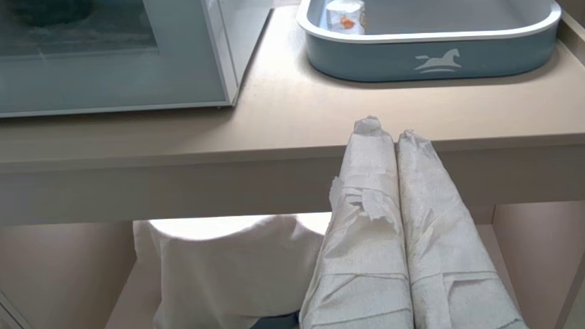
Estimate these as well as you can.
Looking through the camera, pixel column 486, row 73 is about 21 inches away.
Pixel column 118, row 292 lies at roughly 39 inches from the camera.
Of pixel column 281, row 225 and pixel column 392, row 41, the one nearer the lens is pixel column 392, row 41.
Pixel column 275, row 325 is at a depth of 34 inches.
Along the camera's viewing axis, pixel column 249, row 298 is 32 inches out.
The distance from pixel column 392, row 41 to pixel column 193, row 283 is 20 inches.
Pixel column 193, row 283 appears at a camera distance of 31 inches.
